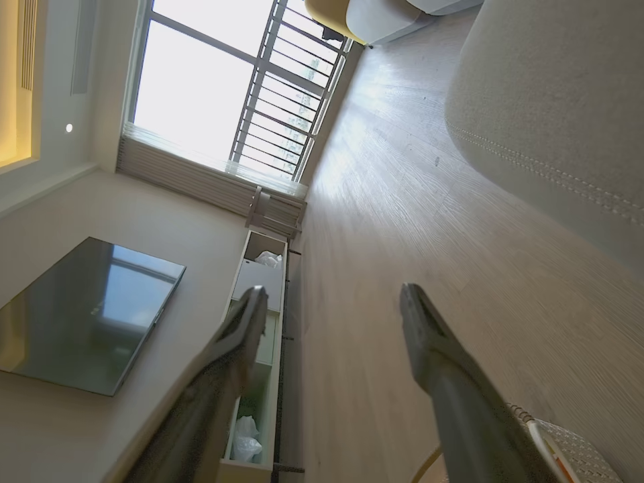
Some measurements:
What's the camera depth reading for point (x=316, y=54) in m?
3.38 m.
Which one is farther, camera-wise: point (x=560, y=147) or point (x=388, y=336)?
Point (x=388, y=336).
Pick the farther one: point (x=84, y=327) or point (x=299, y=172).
Point (x=299, y=172).
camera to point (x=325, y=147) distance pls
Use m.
3.57 m.
